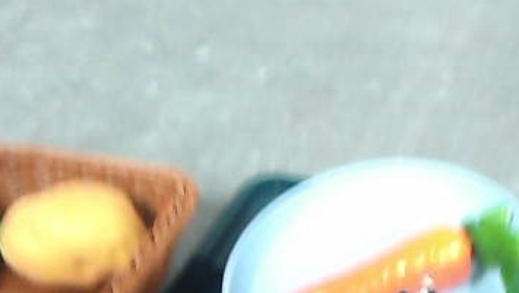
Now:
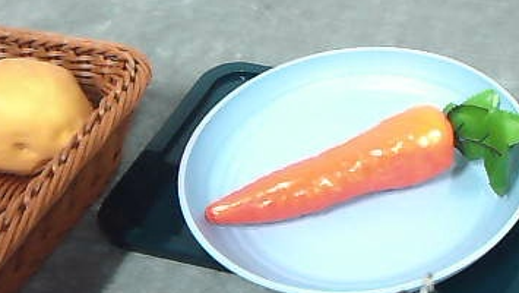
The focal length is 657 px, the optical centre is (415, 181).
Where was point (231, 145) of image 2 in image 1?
[268, 256]
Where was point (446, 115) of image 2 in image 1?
[465, 229]
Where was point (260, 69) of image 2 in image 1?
[294, 178]
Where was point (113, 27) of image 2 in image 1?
[159, 138]
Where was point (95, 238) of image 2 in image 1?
out of view
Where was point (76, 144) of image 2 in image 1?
[133, 262]
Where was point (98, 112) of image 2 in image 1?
[152, 231]
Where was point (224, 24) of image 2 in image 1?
[259, 134]
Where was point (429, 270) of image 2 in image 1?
out of view
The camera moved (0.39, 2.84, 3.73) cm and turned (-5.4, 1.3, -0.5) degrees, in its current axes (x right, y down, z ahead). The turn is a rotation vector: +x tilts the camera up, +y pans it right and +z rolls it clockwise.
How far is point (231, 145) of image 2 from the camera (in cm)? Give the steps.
Same point in image 1: (268, 256)
Lens distortion: small
Without the rotation = (268, 256) rotated by (5.4, -1.3, 0.5) degrees = (253, 193)
Disparity in y = 193 − 145 = 48 px
Pixels from centre = 193 − 181 = 12 px
Depth = (focal length × move down − pixels from centre × move ahead) / disparity = (657 × 2.84 − 12 × 3.73) / 48 = (1865.88 − 44.76) / 48 = 1821.12 / 48 = 37.9 cm
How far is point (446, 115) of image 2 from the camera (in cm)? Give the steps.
Same point in image 1: (465, 229)
Lens distortion: small
Without the rotation = (465, 229) rotated by (5.4, -1.3, 0.5) degrees = (450, 167)
Disparity in y = 167 − 115 = 52 px
Pixels from centre = 167 − 181 = -14 px
Depth = (focal length × move down − pixels from centre × move ahead) / disparity = (657 × 2.84 − (-14) × 3.73) / 52 = (1865.88 − (-52.22)) / 52 = 1918.1 / 52 = 36.9 cm
